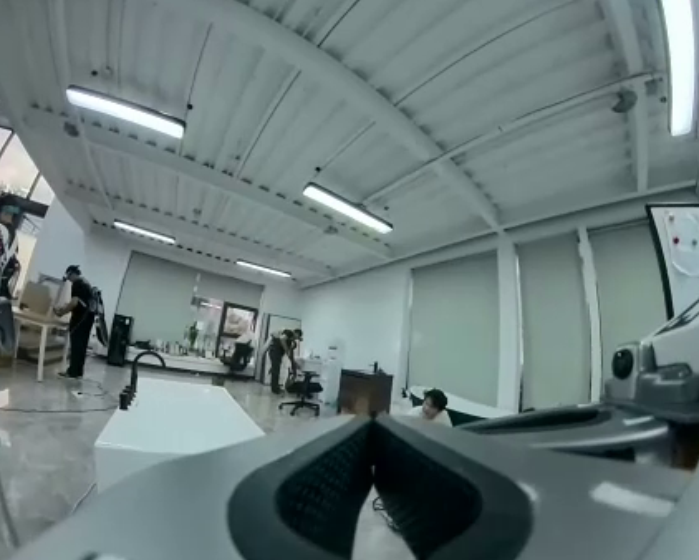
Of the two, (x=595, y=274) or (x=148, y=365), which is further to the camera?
(x=148, y=365)

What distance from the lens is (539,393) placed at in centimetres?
204.4

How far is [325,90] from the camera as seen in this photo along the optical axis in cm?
164.7

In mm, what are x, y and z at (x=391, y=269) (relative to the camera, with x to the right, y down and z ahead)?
(722, -190, 4232)

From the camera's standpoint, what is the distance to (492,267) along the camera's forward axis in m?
2.926

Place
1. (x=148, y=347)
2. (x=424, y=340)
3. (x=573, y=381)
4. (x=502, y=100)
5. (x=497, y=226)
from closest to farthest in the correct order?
1. (x=502, y=100)
2. (x=573, y=381)
3. (x=497, y=226)
4. (x=424, y=340)
5. (x=148, y=347)

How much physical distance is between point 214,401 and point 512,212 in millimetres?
3429

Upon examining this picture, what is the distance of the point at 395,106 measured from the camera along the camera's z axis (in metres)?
1.691

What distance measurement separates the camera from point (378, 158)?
7.407ft

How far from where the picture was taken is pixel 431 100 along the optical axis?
5.174 ft

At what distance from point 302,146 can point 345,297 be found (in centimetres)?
325.8

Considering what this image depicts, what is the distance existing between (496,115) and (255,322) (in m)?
5.686

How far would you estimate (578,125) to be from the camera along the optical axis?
1328 millimetres

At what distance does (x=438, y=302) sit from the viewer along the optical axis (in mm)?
3463

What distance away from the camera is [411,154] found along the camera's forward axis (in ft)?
7.019

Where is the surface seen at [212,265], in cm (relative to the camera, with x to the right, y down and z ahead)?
(-296.3, -33.2, 511.9)

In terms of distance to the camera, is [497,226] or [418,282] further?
[418,282]

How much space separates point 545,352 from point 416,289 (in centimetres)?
209.5

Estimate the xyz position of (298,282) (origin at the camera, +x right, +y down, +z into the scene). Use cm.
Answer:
(-121.3, 5.4, 593.9)

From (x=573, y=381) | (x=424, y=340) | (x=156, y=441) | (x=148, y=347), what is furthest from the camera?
(x=148, y=347)

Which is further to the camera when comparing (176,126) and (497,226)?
(497,226)

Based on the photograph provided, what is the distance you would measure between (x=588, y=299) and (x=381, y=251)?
2.875 m

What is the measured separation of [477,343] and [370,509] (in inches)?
90.40
